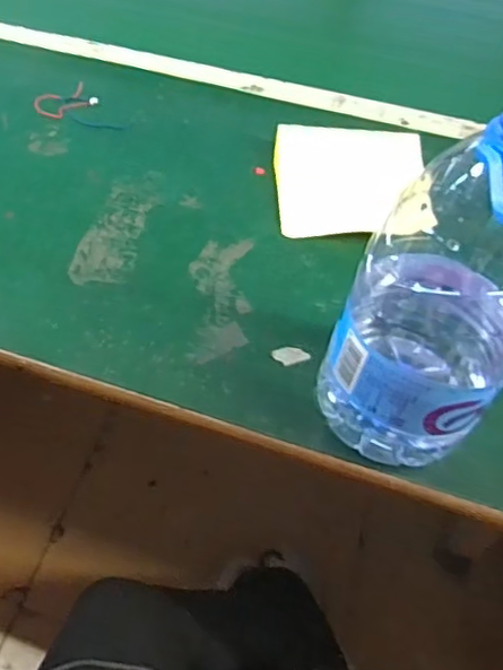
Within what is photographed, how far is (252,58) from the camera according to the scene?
1.363 m

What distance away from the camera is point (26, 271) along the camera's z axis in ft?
1.743

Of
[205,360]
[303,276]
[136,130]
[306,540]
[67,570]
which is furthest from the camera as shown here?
[306,540]

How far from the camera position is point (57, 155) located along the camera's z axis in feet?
2.051

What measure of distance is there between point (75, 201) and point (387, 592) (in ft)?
3.231

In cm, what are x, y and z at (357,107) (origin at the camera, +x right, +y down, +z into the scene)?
(11.0, -24.7, 72.5)

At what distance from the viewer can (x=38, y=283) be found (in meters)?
0.526

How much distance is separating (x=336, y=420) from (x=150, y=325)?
6.14 inches

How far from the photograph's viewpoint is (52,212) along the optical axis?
575mm

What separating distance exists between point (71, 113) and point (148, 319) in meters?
0.281

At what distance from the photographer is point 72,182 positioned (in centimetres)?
60.5

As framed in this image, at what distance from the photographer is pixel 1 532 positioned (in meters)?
1.183

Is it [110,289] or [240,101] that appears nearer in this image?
[110,289]

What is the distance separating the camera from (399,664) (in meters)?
1.245

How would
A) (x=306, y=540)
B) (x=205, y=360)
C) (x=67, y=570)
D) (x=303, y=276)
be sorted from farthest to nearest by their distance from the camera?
(x=306, y=540), (x=67, y=570), (x=303, y=276), (x=205, y=360)

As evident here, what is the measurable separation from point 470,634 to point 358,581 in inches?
7.59

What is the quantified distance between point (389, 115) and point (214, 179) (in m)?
0.219

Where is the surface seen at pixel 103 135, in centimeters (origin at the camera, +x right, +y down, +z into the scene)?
(-15.3, -20.5, 64.9)

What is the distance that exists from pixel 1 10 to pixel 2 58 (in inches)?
38.14

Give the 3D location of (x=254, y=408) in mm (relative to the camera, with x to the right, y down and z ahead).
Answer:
(-1, 51, 486)

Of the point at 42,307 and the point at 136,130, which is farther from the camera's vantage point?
the point at 136,130

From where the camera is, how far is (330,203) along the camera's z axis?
594mm

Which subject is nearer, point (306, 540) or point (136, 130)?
point (136, 130)
